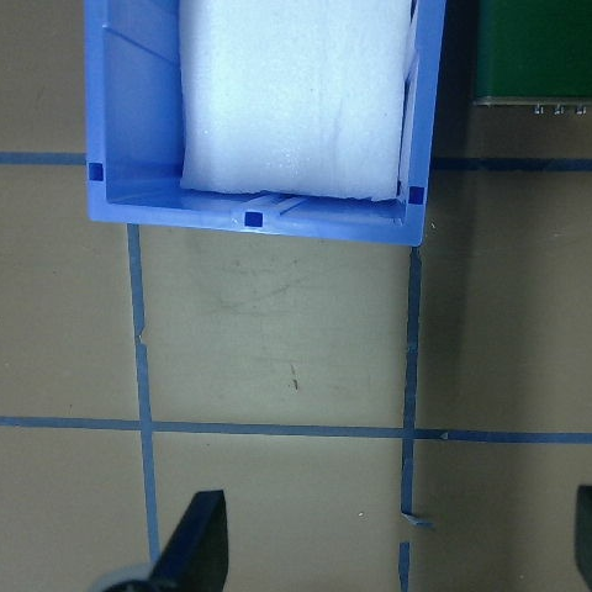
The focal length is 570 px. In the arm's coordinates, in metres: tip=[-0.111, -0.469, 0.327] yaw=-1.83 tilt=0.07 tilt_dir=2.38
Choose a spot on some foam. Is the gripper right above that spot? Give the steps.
Foam: pixel (292, 83)
Where the gripper would land: (382, 297)
Offset right in the picture ~ -0.063 m
Offset up in the picture ~ 0.168 m
Picture right, in the arm's axes = (cos(yaw), sin(yaw)) = (cos(-1.83), sin(-1.83)) = (-0.256, -0.967)
Picture up, in the arm's axes = (-sin(yaw), cos(yaw)) = (0.967, -0.256)
Move = offset right * picture right + offset up * picture up = -0.063 * (-0.256, -0.967) + 0.168 * (0.967, -0.256) = (0.179, 0.018) m
New position = tip + move = (-0.111, -0.469) + (0.179, 0.018) = (0.068, -0.451) m
Distance to move = sqrt(0.179**2 + 0.018**2) = 0.180 m
Lined up (within 0.02 m)? 0.180 >= 0.02, so no
